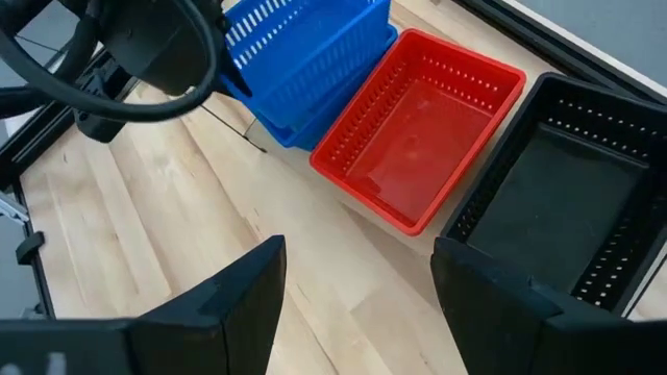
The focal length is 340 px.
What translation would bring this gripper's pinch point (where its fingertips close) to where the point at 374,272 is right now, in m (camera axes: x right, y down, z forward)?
(0.037, 0.072, 0.265)

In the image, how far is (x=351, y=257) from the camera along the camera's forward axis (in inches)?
15.22

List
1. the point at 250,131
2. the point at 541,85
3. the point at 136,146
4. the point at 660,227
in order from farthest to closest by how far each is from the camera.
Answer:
the point at 136,146 → the point at 250,131 → the point at 541,85 → the point at 660,227

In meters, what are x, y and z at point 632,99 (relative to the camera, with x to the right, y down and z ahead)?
(0.209, -0.063, 0.233)

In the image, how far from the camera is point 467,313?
0.085 m

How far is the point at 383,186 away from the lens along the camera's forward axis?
341mm

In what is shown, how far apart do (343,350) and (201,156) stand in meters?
0.336

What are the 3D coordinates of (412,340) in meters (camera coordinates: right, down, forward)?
(0.082, 0.154, 0.347)

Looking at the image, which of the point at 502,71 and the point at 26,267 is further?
the point at 26,267

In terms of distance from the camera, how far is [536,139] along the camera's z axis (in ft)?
0.978

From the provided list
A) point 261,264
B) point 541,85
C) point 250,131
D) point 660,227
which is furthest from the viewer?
point 250,131

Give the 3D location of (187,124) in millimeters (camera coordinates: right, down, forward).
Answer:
(-230, -104, 537)

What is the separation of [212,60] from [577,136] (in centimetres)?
29.4

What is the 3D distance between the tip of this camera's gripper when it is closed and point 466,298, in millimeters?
35

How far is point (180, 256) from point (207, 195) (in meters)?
0.092

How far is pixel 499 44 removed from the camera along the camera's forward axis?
40.0cm

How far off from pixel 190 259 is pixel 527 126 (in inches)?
16.72

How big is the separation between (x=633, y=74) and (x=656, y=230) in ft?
0.682

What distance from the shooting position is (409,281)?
36.1 centimetres

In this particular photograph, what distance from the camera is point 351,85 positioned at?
333mm

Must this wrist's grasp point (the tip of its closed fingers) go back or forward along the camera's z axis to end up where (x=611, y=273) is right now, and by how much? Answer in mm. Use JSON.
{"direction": "forward", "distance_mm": 118}

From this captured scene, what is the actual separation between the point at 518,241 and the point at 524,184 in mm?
50

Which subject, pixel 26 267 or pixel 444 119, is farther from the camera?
pixel 26 267

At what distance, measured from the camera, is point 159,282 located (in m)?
0.465

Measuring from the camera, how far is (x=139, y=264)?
0.487m

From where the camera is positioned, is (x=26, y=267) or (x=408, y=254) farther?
(x=26, y=267)

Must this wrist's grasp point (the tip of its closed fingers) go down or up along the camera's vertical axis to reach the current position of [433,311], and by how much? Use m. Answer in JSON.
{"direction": "down", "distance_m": 0.107}
